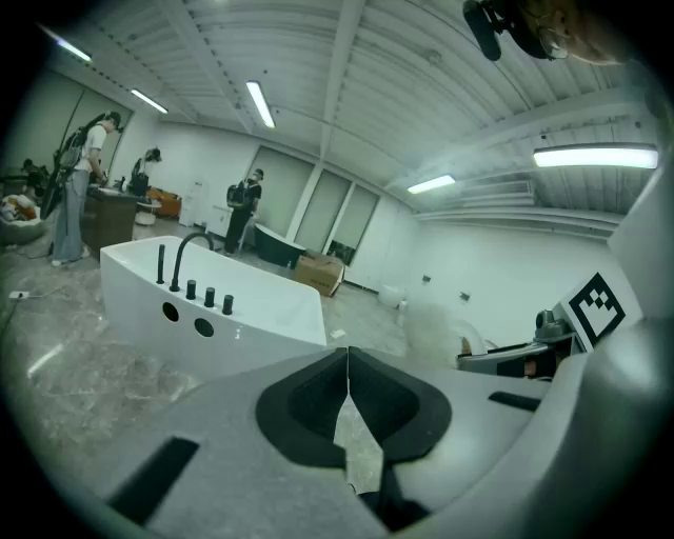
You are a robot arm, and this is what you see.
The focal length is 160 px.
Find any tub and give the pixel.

[278, 248]

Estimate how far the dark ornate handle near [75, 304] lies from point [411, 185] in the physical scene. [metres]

I can't answer that: there isn't a dark ornate handle in the photo.

